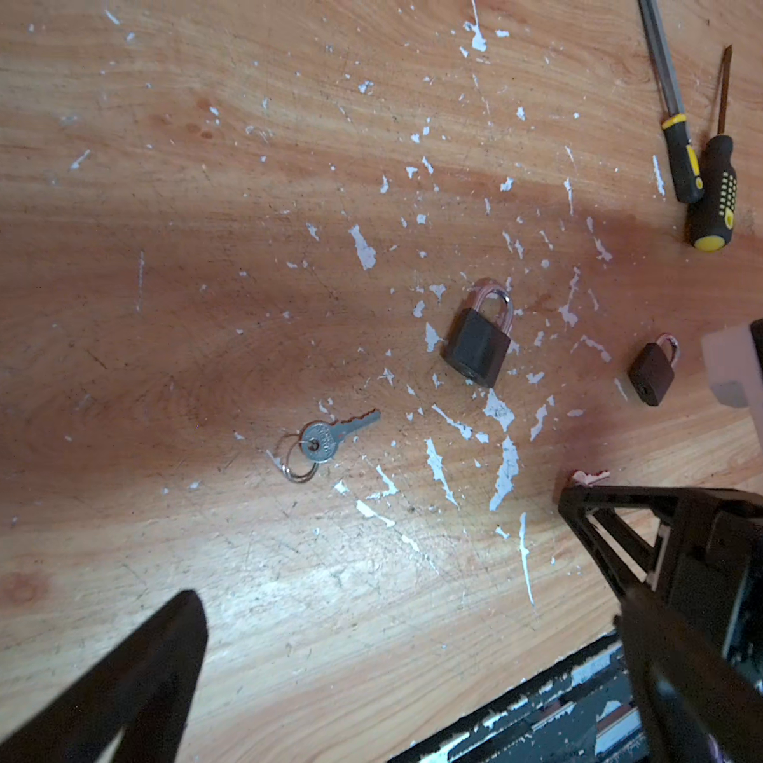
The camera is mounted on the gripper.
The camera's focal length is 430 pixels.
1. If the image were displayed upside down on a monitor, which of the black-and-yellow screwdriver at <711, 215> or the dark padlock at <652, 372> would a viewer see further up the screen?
The dark padlock.
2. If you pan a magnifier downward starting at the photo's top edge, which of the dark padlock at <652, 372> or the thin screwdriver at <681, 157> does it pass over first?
The thin screwdriver.
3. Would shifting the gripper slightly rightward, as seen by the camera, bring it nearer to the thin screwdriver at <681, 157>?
Yes.
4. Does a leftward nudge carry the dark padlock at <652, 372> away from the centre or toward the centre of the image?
Toward the centre.
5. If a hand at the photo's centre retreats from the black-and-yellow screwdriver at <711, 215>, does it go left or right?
Left.
